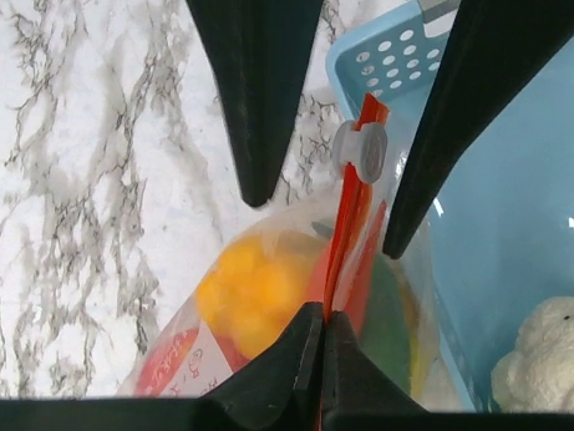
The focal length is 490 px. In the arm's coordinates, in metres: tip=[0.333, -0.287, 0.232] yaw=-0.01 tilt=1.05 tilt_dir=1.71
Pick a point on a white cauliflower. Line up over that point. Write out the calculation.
White cauliflower: at (568, 365)
Spot straight below the gripper: (408, 333)
Gap right in the image ≈ 0.087 m
Gap up in the image ≈ -0.018 m
Image right, in the arm's axes = (cos(yaw), sin(yaw)) = (cos(-0.01), sin(-0.01)) = (1.000, -0.010)
Image up, in the arm's axes = (-sin(yaw), cos(yaw)) = (0.010, 1.000)
Move = gap right × image right + gap up × image up = 0.087 × (1.000, -0.010) + (-0.018) × (0.010, 1.000) = (0.087, -0.019) m
Goal = tip + move = (0.333, -0.287) + (0.087, -0.019) = (0.420, -0.306) m
Length of the move = √(0.087² + (-0.019)²) = 0.089 m
Already lined up (within 0.02 m)? 0.089 ≥ 0.02, so no
